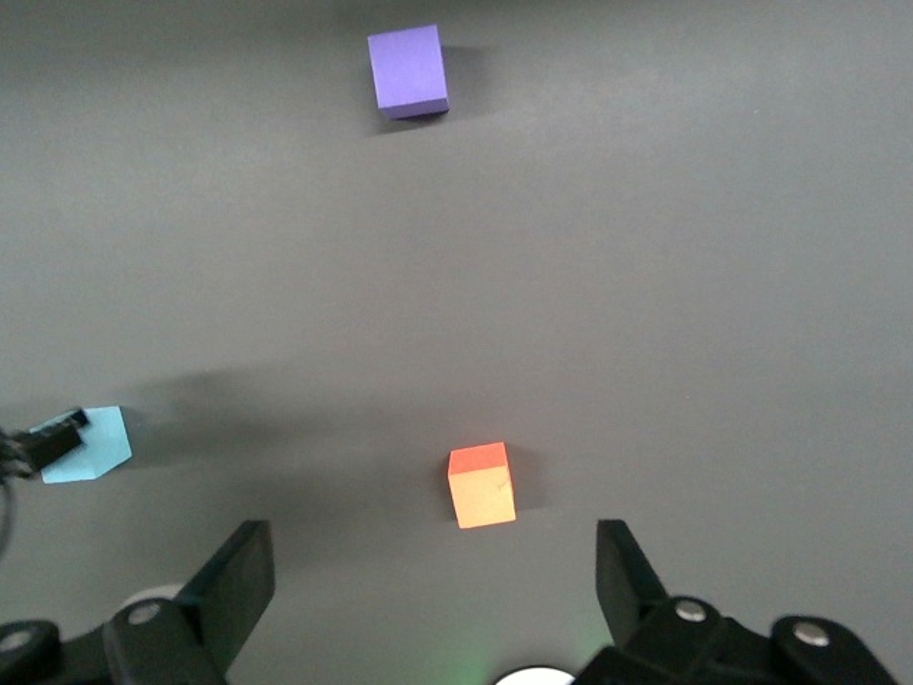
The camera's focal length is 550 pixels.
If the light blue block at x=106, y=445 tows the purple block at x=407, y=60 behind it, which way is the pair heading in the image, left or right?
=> Left
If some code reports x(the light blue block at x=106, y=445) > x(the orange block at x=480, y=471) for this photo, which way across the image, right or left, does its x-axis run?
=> Left
